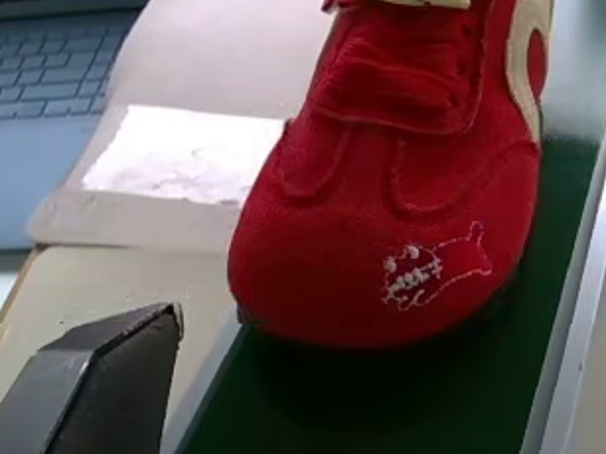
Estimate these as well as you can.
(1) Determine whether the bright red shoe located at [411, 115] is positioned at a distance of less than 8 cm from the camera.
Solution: no
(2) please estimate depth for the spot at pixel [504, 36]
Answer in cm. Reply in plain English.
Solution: The spot at pixel [504, 36] lies at roughly 19.3 cm from the camera.
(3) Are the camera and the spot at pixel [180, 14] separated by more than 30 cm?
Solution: yes
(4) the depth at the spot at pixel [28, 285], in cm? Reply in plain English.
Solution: From the viewpoint of this photo, the spot at pixel [28, 285] is 31.7 cm away.
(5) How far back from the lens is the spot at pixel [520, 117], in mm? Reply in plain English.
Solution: The range from the camera to the spot at pixel [520, 117] is 187 mm.
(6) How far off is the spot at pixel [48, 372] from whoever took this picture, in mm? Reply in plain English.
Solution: The spot at pixel [48, 372] appears at a camera distance of 78 mm.
